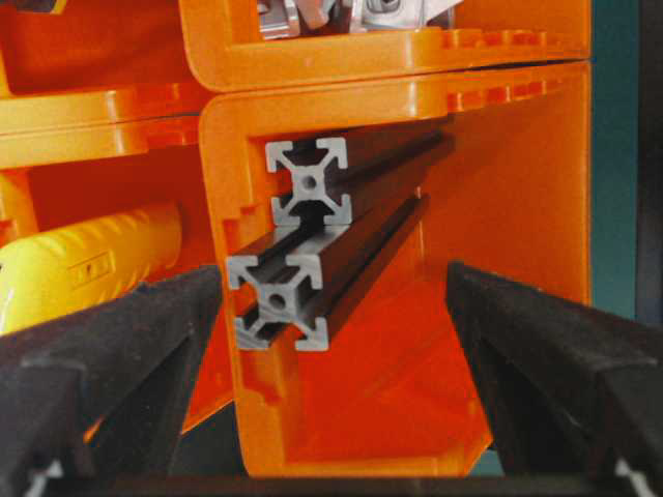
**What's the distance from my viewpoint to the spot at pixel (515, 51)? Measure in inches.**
7.8

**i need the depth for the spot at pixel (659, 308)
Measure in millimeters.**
272

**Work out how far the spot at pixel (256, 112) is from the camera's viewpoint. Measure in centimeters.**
15.4

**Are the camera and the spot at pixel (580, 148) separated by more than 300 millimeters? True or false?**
false

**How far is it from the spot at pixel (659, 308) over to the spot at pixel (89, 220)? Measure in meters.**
0.222

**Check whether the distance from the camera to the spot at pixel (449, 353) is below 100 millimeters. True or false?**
false

